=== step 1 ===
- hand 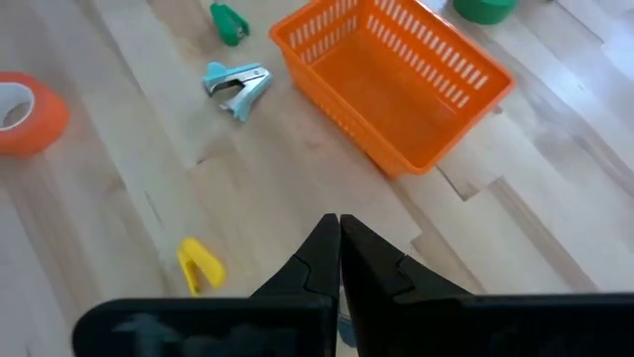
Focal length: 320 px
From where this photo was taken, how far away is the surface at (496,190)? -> 0.266 m
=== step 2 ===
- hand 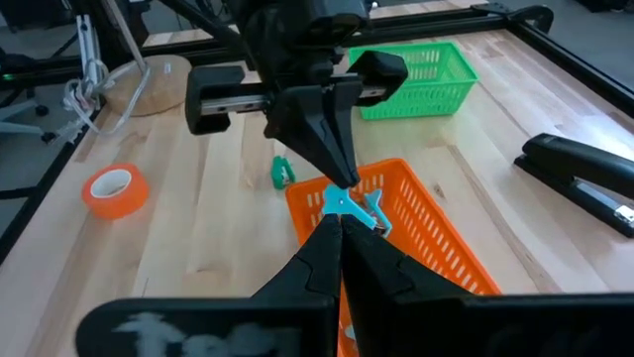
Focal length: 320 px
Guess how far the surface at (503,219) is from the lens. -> 0.309 m
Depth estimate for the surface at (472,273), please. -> 0.223 m
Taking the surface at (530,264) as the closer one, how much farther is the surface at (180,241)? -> 0.043 m
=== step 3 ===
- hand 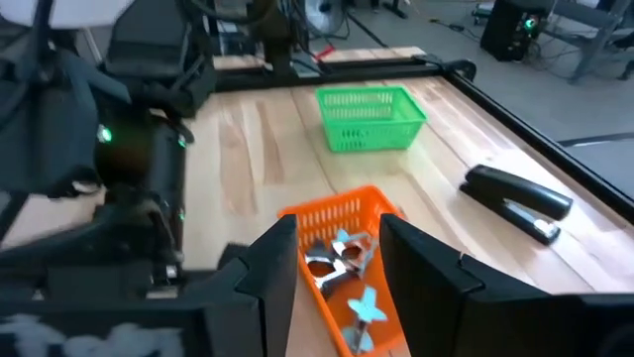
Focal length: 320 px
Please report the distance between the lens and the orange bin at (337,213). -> 0.344 m
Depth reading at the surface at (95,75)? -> 0.171 m
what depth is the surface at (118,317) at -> 0.033 m
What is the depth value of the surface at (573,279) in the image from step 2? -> 0.264 m
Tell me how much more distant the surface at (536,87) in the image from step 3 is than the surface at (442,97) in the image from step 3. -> 2.012 m
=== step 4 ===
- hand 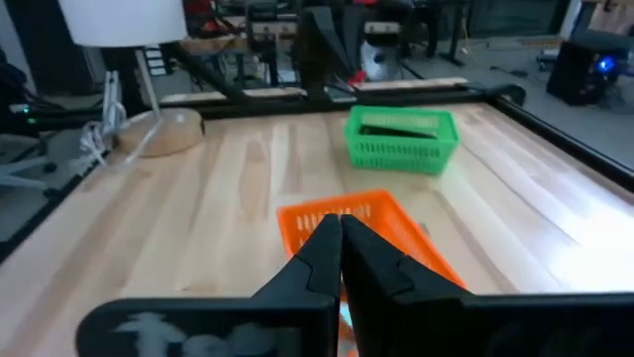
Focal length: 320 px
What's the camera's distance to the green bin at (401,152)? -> 0.444 m
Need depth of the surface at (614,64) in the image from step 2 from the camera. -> 2.004 m
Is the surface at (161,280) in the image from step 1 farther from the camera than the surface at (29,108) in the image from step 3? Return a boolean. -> true
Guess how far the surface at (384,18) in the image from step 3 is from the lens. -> 3.948 m
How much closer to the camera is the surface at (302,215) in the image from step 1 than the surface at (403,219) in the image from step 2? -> 0.050 m
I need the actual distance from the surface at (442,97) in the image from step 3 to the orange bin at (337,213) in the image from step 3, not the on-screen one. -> 0.423 m
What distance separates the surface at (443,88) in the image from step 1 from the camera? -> 0.278 m
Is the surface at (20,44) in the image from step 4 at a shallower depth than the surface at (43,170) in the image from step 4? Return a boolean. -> false
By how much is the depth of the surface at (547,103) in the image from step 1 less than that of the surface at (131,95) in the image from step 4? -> 0.318 m
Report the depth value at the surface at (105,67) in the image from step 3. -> 0.195 m
